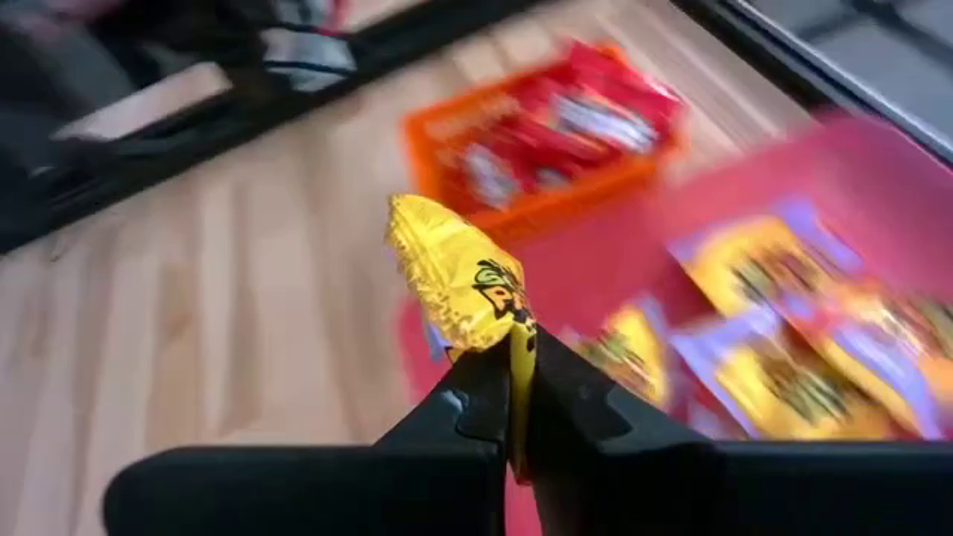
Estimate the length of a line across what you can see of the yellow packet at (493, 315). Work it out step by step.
Real size ≈ 1.7 cm
Opposite edges: (449, 340), (525, 297)
Size in pixels = √((525 - 449)² + (340 - 297)²) = 87 px
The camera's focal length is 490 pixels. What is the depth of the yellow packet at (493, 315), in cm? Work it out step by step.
Distance = focal length · real size / size in pixels = 490 · 1.7 / 87 = 9.6 cm
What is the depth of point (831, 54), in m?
0.320
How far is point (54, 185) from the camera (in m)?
0.478
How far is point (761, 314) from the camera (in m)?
0.224
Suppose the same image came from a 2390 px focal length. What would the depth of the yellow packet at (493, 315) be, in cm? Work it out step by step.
Distance = focal length · real size / size in pixels = 2390 · 1.7 / 87 = 46.7 cm
